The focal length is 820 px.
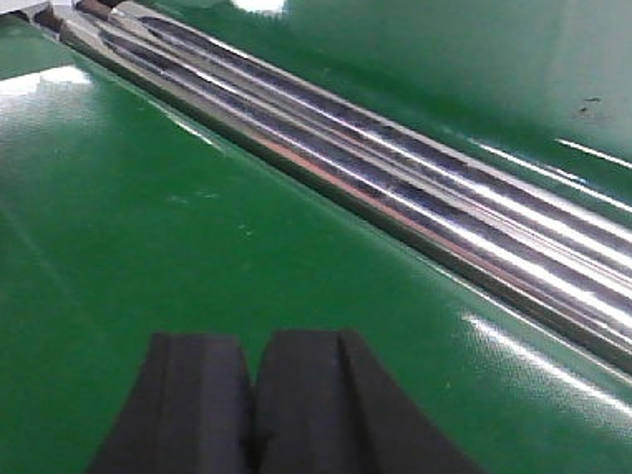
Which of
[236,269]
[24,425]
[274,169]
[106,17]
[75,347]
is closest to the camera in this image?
[24,425]

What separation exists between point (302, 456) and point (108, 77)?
1.423 feet

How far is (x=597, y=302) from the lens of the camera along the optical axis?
1.122ft

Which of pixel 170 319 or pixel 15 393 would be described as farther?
pixel 170 319

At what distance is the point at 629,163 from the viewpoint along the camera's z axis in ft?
1.41

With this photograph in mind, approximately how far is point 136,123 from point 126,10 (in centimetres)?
16.9

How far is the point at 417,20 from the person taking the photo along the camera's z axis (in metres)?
0.58

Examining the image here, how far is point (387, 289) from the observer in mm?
339

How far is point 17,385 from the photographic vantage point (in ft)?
0.94

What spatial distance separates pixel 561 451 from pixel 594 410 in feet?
0.08

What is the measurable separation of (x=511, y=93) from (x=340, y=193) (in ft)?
0.49

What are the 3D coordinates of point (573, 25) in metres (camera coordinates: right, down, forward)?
(0.176, -0.146, 0.574)

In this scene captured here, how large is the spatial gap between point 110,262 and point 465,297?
0.481 feet

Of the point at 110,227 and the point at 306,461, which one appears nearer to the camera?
the point at 306,461

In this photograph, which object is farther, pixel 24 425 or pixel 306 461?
pixel 24 425

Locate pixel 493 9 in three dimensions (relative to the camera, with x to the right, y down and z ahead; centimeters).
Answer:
(12.8, -16.5, 59.6)

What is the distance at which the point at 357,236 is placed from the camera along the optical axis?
0.37 metres

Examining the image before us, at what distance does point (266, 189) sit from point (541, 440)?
0.17 m

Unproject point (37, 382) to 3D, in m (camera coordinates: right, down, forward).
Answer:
(-0.099, 0.051, 0.290)

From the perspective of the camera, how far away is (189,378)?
10.2 cm

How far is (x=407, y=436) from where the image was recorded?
0.09 meters

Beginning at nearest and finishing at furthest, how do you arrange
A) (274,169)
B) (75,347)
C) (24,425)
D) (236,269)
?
1. (24,425)
2. (75,347)
3. (236,269)
4. (274,169)

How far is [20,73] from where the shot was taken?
0.48 m
